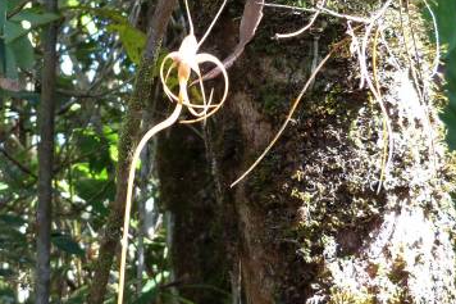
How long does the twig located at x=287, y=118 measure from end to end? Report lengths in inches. 4.6 inches
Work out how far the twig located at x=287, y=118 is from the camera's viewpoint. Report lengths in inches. 32.9 inches
